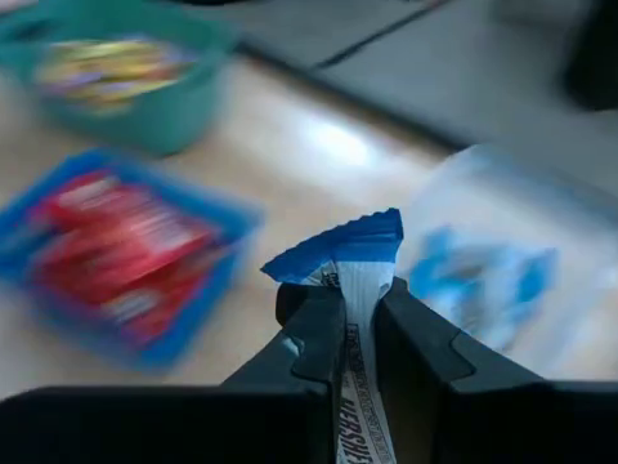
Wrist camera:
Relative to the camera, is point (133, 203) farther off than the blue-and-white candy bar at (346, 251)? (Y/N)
Y
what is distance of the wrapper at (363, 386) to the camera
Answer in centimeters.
9.3 centimeters
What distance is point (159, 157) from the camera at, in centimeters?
40.4 centimeters
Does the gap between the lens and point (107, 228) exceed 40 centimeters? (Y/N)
N
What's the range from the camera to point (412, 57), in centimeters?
228.9 centimeters
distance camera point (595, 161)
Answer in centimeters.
173.9 centimeters
